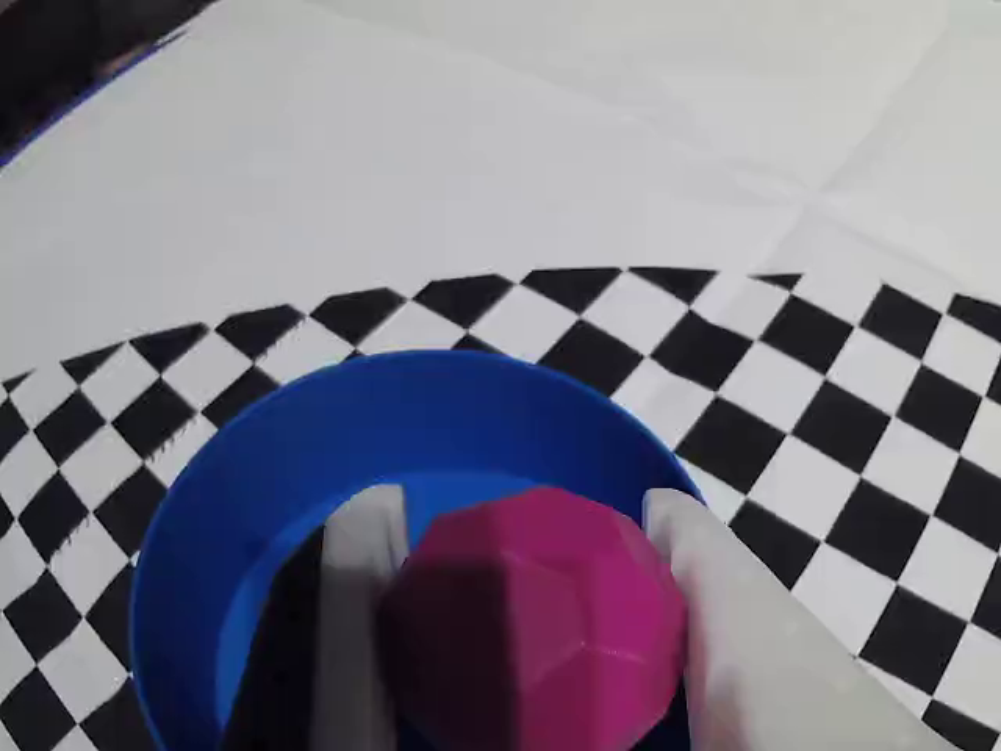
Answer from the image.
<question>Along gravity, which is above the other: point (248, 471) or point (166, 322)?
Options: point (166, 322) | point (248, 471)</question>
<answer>point (248, 471)</answer>
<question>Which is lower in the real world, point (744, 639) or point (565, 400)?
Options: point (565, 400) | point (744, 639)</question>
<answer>point (565, 400)</answer>
